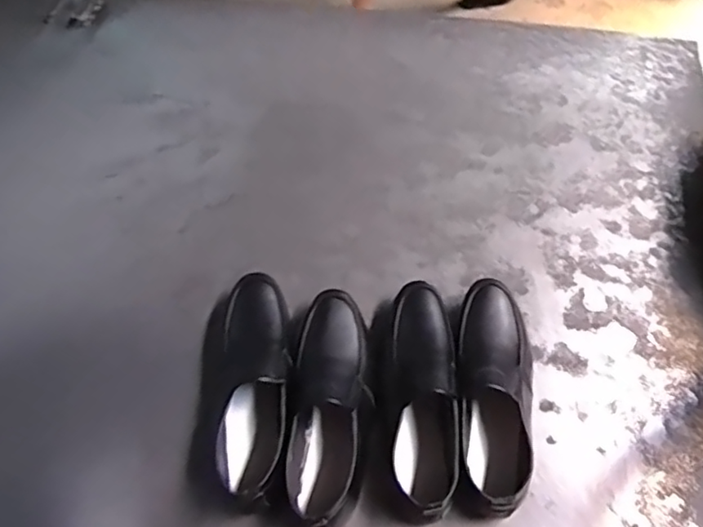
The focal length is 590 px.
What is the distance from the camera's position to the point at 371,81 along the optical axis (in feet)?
3.457

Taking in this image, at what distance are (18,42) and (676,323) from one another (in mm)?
1202

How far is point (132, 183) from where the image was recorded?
3.107 ft

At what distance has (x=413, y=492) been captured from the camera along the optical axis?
67.8cm

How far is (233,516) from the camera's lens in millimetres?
680

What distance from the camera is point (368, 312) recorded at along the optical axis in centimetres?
80.9

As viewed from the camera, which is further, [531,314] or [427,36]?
[427,36]

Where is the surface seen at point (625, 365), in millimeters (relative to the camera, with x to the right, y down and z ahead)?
(363, 136, 751)

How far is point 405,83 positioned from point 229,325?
551mm

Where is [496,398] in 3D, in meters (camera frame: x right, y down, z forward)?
(0.182, 0.169, 0.722)

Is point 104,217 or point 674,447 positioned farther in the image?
point 104,217

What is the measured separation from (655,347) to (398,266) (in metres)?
0.367

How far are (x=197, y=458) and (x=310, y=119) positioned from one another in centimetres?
56.8

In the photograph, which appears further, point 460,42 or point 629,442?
point 460,42

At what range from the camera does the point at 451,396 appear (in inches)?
25.88

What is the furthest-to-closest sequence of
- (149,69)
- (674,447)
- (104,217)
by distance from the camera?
(149,69), (104,217), (674,447)

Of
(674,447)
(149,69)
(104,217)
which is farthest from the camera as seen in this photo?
(149,69)

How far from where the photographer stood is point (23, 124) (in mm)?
1031

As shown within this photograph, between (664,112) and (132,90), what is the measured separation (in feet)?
2.950

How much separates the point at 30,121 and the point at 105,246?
295 millimetres

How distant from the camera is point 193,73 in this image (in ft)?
3.486

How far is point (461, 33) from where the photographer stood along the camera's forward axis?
1.110 meters

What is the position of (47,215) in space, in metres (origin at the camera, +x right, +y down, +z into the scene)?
(-0.458, -0.072, 0.943)
